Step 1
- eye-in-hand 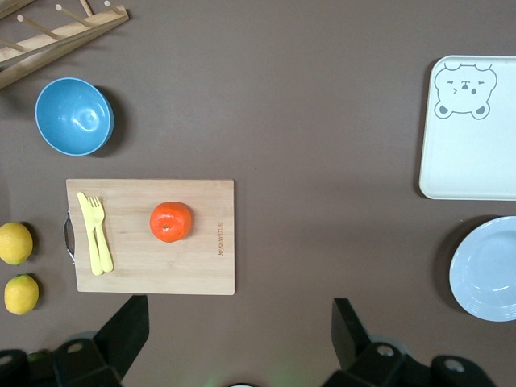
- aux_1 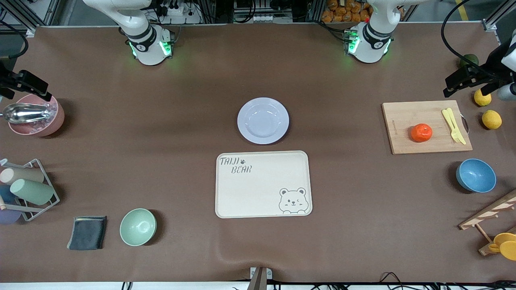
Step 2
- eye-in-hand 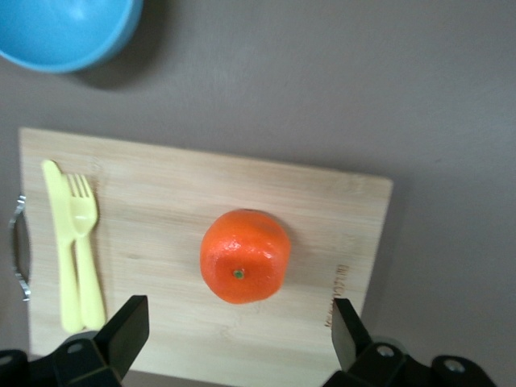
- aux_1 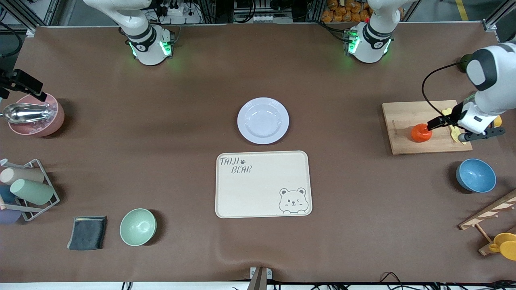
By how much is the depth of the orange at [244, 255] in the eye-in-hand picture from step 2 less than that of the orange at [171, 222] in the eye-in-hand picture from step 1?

33 cm

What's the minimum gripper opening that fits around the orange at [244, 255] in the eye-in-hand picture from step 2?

7 cm

